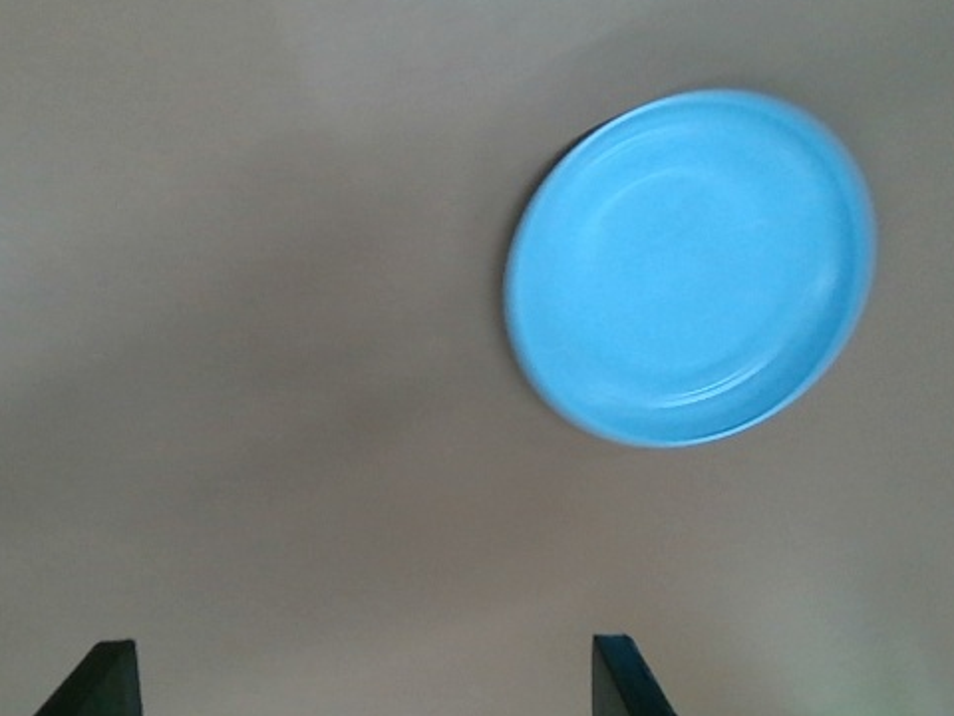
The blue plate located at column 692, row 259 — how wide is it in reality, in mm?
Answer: Something like 199 mm.
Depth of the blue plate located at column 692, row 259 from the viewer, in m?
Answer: Maybe 0.437 m.
